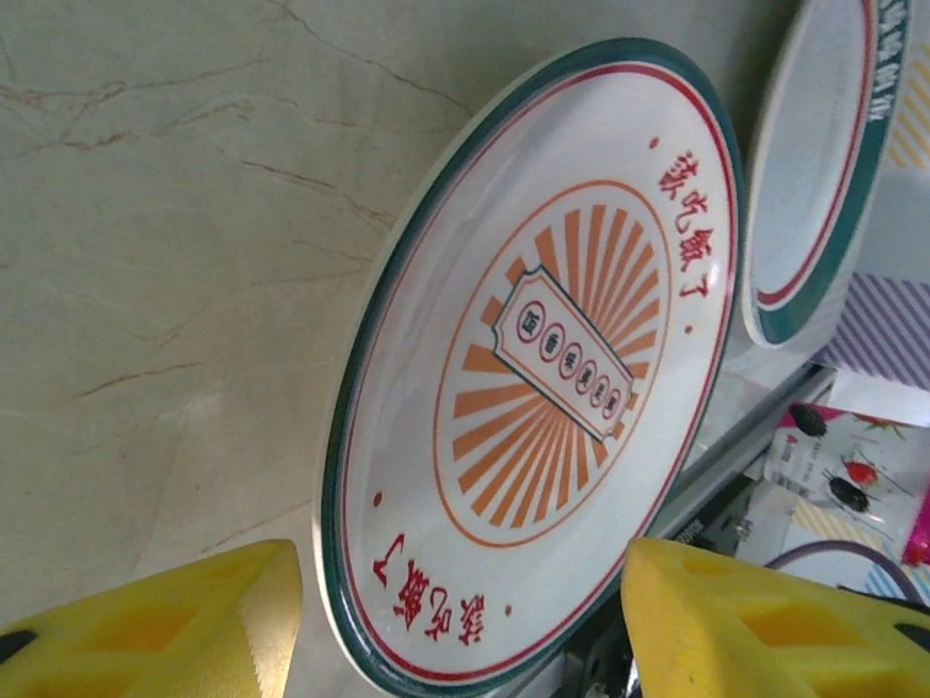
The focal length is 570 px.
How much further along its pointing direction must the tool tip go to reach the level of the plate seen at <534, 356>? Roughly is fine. Approximately 0.07 meters.
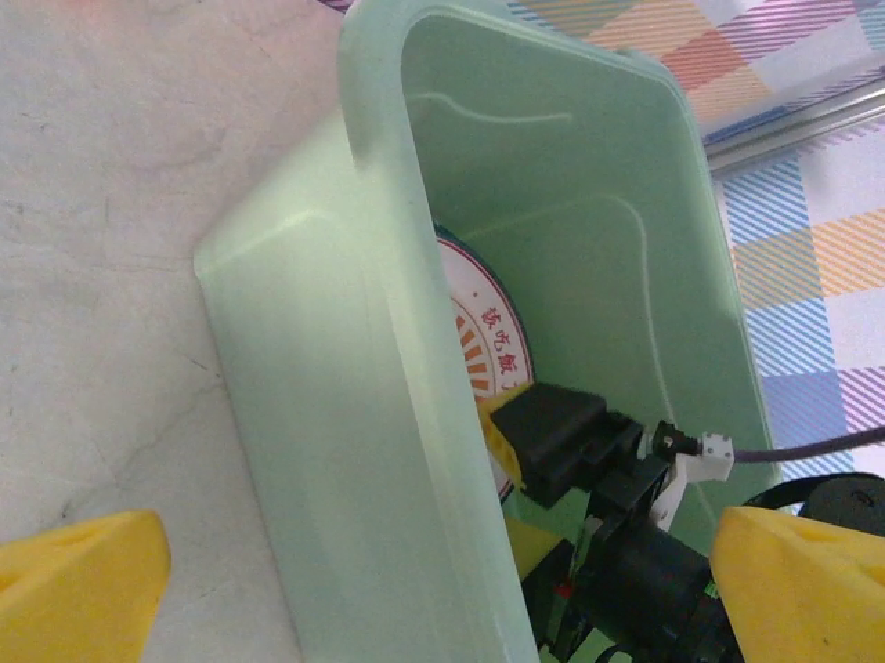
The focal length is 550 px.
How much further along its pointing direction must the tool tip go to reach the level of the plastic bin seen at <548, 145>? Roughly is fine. Approximately 0.27 meters.
